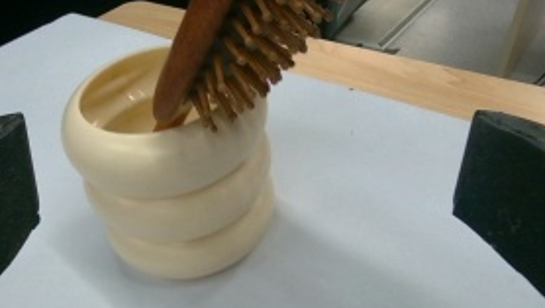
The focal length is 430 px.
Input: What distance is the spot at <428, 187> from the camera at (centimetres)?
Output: I'd estimate 28.1 centimetres.
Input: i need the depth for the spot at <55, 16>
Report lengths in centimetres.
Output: It's about 117.1 centimetres away.
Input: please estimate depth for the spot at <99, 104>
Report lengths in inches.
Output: I'd estimate 8.6 inches.
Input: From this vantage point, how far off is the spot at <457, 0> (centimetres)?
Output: The camera is 214.0 centimetres from the spot at <457, 0>.
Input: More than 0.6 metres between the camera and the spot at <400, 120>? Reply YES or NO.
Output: NO.
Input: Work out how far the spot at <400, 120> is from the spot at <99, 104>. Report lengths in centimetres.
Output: Estimated: 21.9 centimetres.
